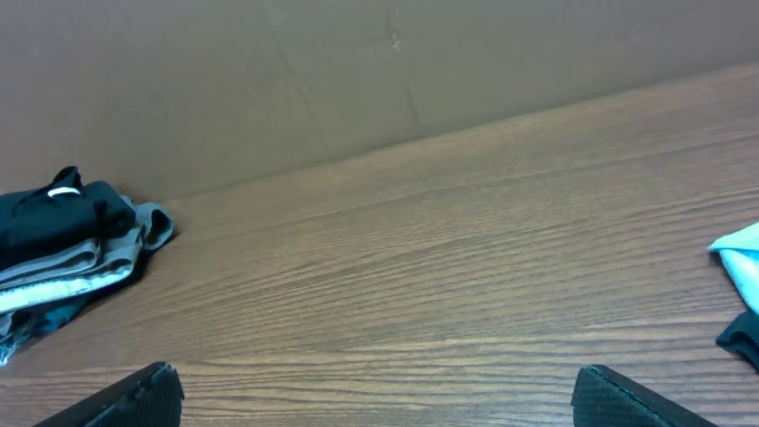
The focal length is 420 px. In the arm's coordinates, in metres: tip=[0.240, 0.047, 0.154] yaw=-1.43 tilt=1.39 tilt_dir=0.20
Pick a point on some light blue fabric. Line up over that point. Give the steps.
Light blue fabric: pixel (757, 251)
Spot straight below the gripper: below the image
Error right in the image ≈ 0.211 m
Error up in the image ≈ 0.161 m
Image right, in the arm's axes = (cos(yaw), sin(yaw)) = (cos(-1.43), sin(-1.43)) = (0.140, -0.990)
Image up, in the arm's axes = (-sin(yaw), cos(yaw)) = (0.990, 0.140)
Move = error right · image right + error up · image up = 0.211 · (0.140, -0.990) + 0.161 · (0.990, 0.140) = (0.189, -0.186) m
New position = tip + move = (0.240, 0.047) + (0.189, -0.186) = (0.429, -0.139) m
Length of the move = √(0.189² + (-0.186)²) = 0.265 m
Lined up before the move (within 0.02 m)? 0.265 ≥ 0.02, so no
